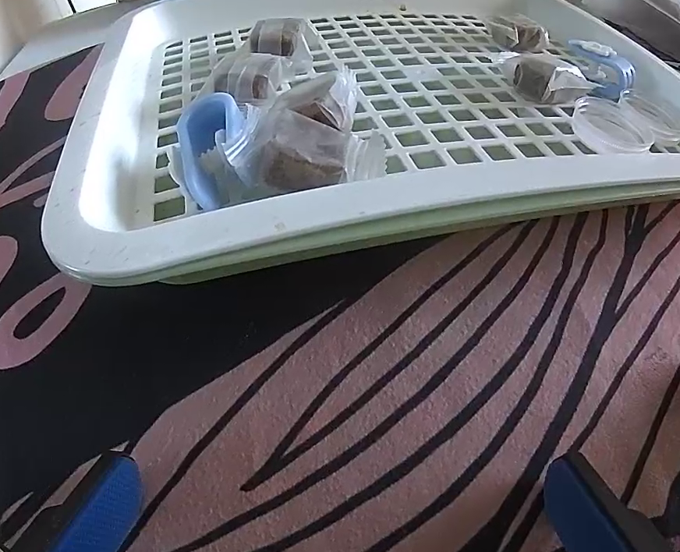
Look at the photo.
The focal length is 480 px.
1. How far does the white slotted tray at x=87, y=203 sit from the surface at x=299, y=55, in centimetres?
15.8
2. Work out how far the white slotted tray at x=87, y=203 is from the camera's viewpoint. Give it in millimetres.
127
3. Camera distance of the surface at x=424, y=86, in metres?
0.220
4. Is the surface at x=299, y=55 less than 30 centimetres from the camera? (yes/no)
Yes.
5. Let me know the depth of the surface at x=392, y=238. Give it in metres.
0.153
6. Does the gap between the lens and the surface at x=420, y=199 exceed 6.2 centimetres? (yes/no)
Yes.
